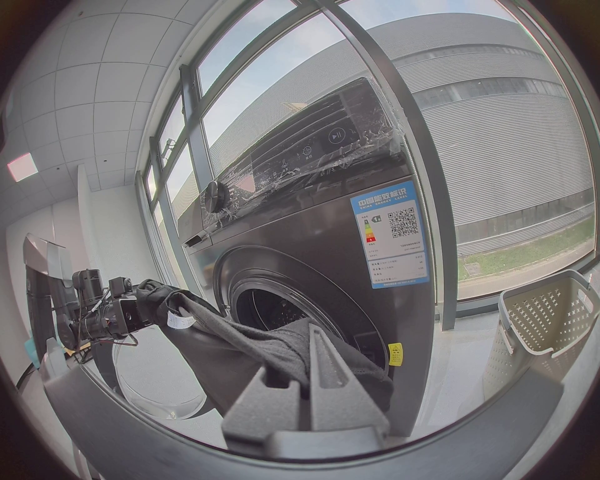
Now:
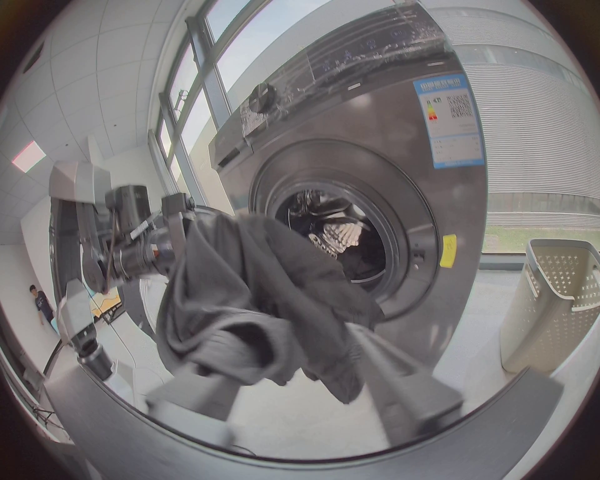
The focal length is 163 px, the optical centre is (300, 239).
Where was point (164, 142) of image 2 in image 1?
[150, 185]
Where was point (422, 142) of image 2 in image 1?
[360, 264]
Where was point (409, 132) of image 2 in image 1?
[345, 254]
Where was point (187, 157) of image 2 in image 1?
[170, 204]
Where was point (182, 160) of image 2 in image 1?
[165, 208]
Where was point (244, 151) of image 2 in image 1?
[206, 240]
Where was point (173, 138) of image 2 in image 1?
[159, 184]
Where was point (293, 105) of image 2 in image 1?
[239, 212]
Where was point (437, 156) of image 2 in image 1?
[375, 278]
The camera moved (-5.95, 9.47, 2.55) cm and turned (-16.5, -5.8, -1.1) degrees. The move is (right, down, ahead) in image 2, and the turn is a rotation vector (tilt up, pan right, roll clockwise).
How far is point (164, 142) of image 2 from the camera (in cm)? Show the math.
Match in image 1: (150, 185)
Lens distortion: too large to triangulate
Estimated depth ≈ 232.1 cm
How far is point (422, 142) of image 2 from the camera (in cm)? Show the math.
Match in image 1: (360, 264)
Lens distortion: too large to triangulate
Estimated depth ≈ 14.7 cm
